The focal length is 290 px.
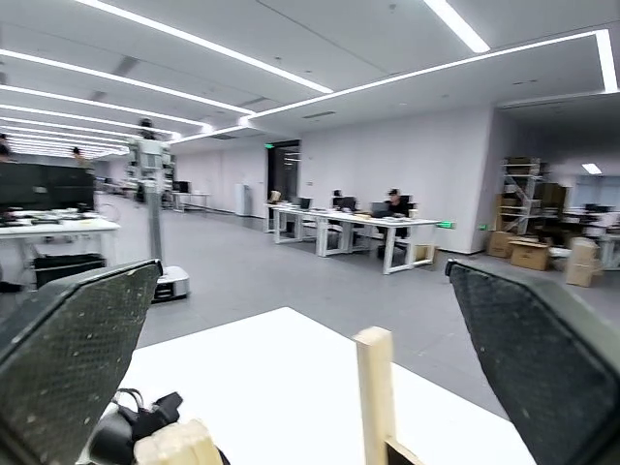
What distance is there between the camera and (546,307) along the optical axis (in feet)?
0.20

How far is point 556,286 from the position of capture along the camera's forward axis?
6.5cm

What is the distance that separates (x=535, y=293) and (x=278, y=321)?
31.20 inches

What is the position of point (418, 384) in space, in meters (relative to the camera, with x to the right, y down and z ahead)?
(0.217, 0.254, 0.567)

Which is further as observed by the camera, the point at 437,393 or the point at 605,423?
the point at 437,393

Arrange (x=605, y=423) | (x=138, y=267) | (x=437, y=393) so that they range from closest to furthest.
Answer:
(x=605, y=423) < (x=138, y=267) < (x=437, y=393)

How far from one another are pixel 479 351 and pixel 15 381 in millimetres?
113

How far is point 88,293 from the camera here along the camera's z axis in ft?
0.22

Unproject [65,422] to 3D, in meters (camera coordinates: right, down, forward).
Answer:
(-0.055, 0.039, 0.067)

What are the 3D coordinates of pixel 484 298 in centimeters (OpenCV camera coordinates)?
(4.7, 1.3, 7.8)

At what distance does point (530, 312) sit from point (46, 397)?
105mm

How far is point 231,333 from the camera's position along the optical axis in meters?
0.75

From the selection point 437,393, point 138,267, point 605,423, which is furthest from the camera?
point 437,393

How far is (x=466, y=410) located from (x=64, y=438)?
592 millimetres

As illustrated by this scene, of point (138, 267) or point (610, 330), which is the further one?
point (138, 267)

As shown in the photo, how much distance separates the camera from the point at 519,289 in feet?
0.21

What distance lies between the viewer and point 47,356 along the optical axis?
0.06m

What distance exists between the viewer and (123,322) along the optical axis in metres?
0.08

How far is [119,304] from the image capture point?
7.9 cm

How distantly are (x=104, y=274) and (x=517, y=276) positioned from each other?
3.89 inches

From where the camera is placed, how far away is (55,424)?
0.210ft

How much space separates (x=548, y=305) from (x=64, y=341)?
0.335ft

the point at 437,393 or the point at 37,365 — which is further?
the point at 437,393
